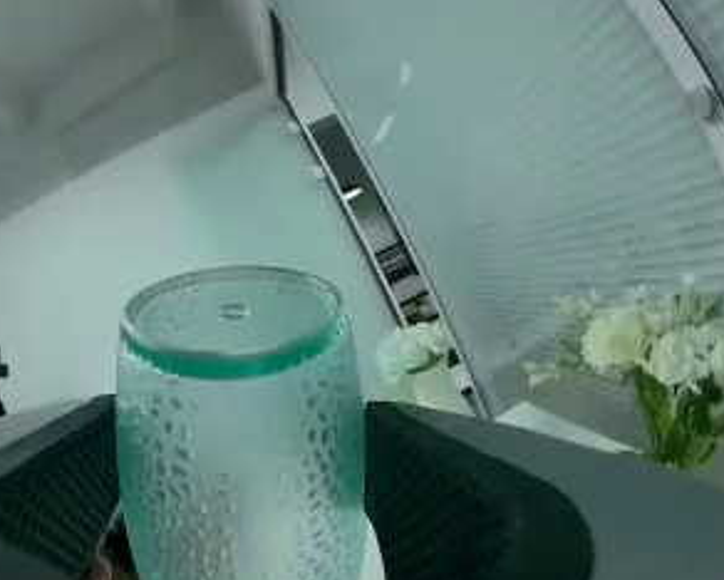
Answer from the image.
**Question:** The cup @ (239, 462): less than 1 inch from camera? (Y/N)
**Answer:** N

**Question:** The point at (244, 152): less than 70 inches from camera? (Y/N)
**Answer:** N

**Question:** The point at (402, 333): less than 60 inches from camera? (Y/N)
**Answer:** Y

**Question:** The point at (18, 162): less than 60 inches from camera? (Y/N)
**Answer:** N

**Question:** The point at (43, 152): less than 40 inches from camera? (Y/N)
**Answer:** N

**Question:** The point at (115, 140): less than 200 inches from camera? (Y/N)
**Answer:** Y

